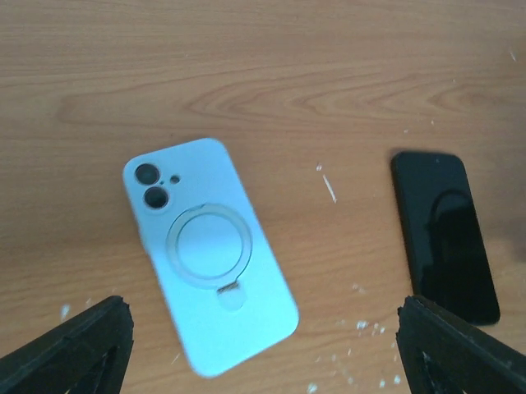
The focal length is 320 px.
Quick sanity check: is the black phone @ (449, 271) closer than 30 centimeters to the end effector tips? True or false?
true

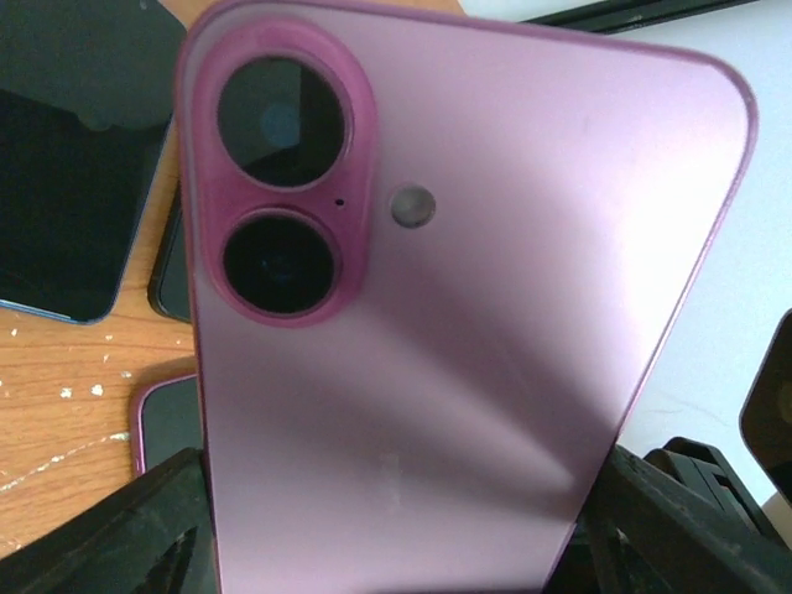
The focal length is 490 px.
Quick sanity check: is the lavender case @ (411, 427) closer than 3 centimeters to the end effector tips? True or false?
true

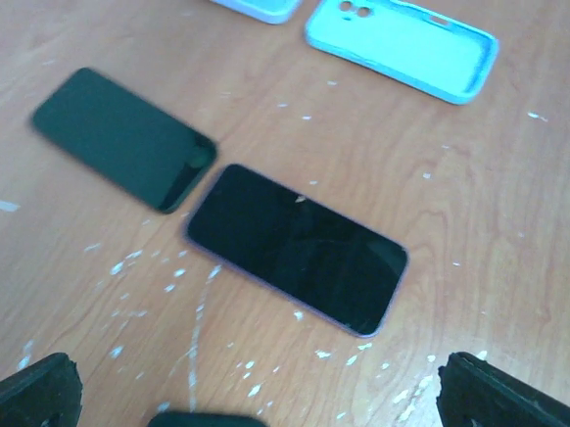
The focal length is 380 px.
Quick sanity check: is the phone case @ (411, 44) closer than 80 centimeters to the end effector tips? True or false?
true

